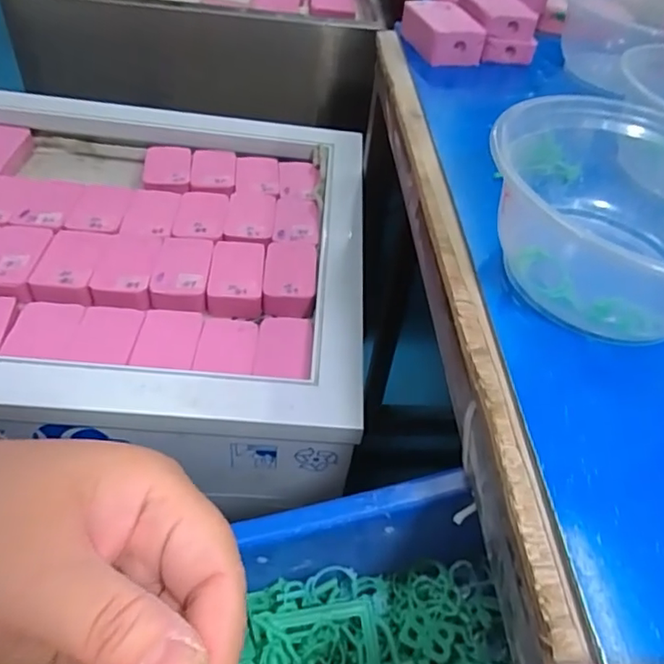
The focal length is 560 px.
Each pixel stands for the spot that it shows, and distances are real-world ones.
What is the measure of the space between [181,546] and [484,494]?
0.12 metres

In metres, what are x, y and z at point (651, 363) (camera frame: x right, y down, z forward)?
(0.138, 0.013, 0.237)

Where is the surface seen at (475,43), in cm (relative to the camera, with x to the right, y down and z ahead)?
(11.4, -23.0, 42.6)

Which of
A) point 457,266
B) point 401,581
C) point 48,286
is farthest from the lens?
point 48,286

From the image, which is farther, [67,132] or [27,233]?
[67,132]

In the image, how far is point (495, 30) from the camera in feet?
1.41

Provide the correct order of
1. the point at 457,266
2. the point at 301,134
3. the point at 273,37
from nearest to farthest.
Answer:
1. the point at 457,266
2. the point at 301,134
3. the point at 273,37

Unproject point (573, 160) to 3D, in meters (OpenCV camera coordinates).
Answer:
(0.126, -0.090, 0.281)

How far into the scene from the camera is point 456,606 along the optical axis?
282 mm

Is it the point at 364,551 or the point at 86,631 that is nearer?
the point at 86,631

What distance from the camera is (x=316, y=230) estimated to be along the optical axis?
0.55 metres

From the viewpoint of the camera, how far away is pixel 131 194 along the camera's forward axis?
0.55 m

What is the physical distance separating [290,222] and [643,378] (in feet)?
1.24

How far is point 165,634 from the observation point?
0.471ft

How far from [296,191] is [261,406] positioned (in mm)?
282

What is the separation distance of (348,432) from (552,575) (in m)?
0.22

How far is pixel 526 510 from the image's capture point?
191 mm

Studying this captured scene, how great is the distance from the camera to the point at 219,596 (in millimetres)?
157

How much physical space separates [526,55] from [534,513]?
1.323 feet

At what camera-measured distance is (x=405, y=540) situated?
11.30 inches

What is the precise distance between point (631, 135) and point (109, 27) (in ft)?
2.34

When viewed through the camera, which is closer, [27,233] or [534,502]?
[534,502]

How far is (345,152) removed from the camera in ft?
2.02
